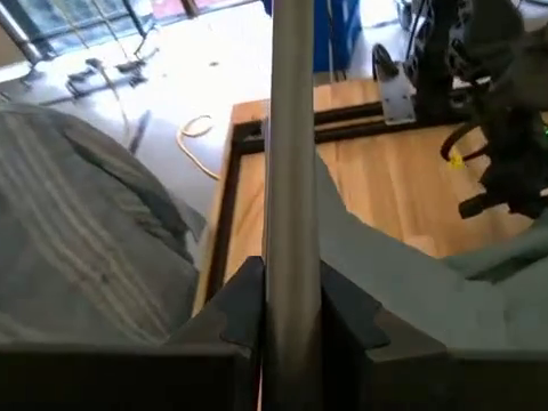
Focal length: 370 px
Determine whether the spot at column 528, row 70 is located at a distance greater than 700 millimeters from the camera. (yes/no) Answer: No.
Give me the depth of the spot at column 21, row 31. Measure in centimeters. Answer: 299.2 centimeters.
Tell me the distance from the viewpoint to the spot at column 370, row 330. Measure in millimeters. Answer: 65 millimeters.
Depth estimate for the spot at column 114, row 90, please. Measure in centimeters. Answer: 276.9 centimeters.
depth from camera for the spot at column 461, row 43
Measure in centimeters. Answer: 44.9 centimeters.
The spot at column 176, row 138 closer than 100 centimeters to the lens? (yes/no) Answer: No.
